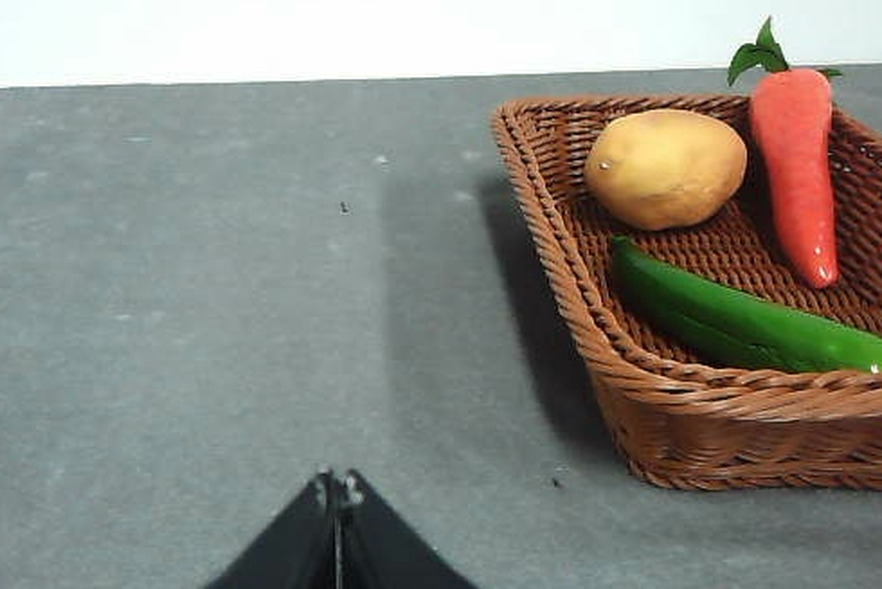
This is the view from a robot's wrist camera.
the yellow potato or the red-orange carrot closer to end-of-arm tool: The yellow potato
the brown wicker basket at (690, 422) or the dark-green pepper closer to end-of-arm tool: The brown wicker basket
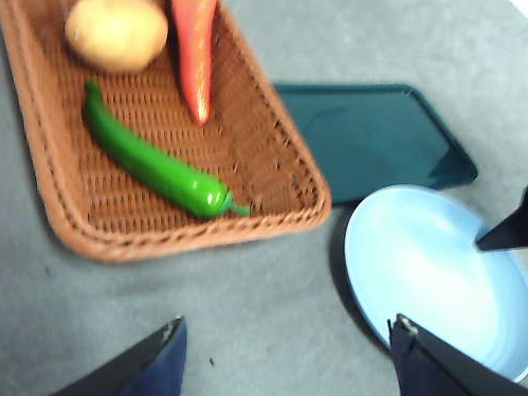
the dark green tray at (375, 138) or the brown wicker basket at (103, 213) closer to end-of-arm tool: The brown wicker basket
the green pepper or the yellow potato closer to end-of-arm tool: The green pepper
